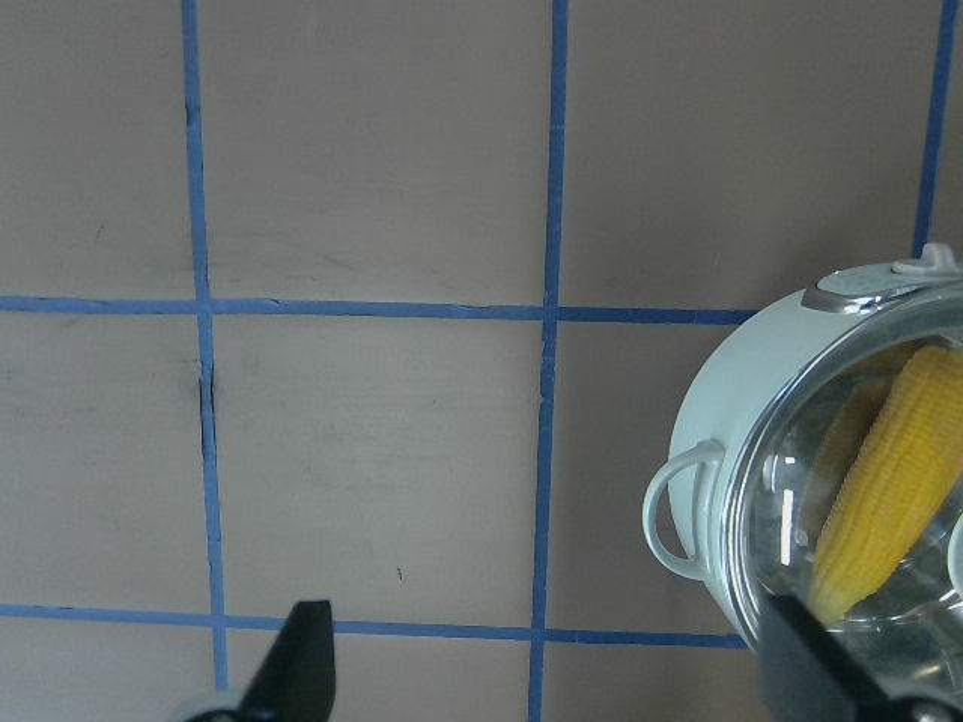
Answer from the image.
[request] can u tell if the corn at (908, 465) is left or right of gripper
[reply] right
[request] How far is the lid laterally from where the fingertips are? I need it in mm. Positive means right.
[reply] 199
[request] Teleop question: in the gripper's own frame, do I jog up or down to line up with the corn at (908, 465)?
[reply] down
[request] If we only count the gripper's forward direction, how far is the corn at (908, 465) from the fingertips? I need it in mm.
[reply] 224
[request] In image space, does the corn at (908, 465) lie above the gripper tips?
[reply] yes
